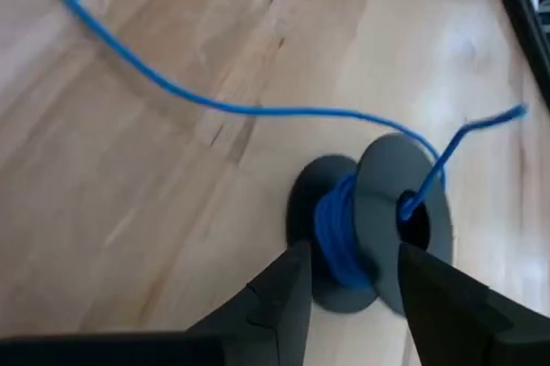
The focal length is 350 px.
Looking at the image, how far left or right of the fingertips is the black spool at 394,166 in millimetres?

Right: 13 millimeters.

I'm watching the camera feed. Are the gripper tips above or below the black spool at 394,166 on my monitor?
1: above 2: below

2

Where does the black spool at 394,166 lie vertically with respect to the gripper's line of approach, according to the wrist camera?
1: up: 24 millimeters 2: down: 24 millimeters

1

